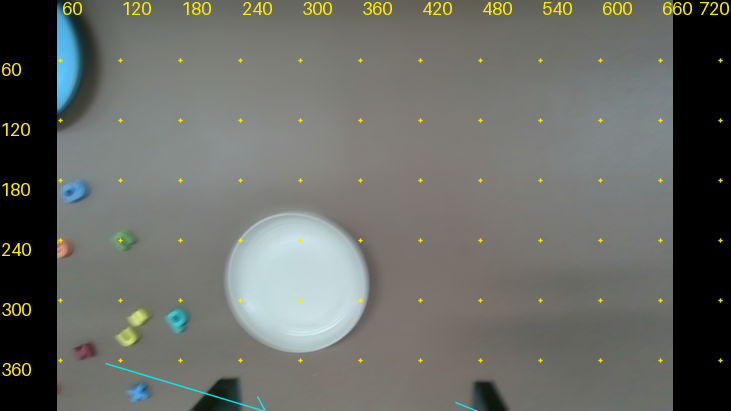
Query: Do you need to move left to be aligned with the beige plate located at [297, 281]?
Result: yes
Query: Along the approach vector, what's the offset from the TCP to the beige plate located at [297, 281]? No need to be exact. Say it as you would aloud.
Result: four hundred two millimetres
